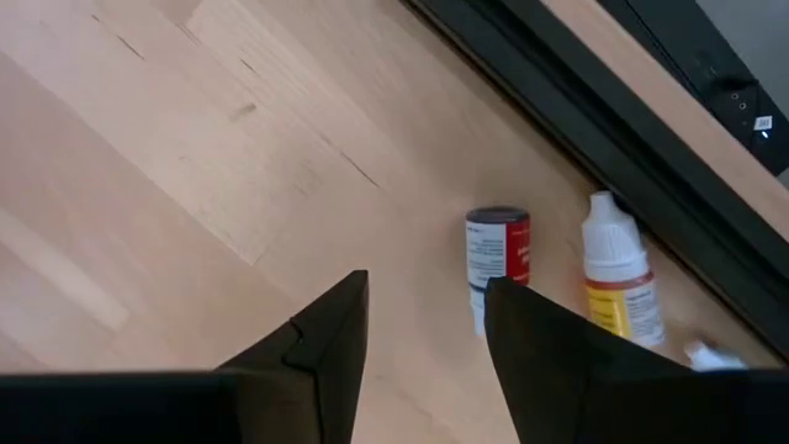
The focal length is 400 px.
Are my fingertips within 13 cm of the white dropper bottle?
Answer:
Yes.
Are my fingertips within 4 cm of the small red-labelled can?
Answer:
Yes.
